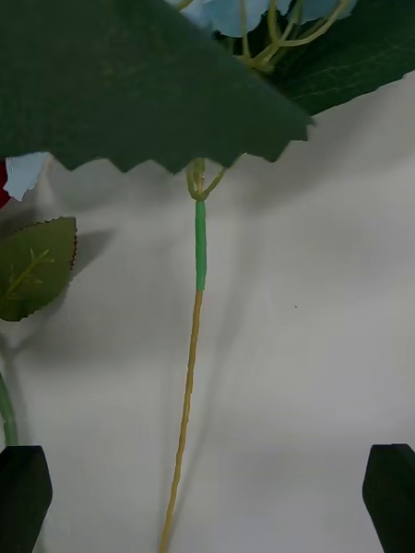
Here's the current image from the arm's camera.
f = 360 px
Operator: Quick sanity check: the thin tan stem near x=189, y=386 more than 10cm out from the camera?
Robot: yep
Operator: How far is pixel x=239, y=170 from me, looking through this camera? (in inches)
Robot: 6.0in
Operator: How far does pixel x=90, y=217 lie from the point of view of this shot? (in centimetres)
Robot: 16.1cm
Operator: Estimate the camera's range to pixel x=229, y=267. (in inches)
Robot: 6.2in
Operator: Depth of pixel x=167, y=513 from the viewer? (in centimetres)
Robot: 17.5cm
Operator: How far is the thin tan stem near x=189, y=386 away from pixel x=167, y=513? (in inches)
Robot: 2.8in
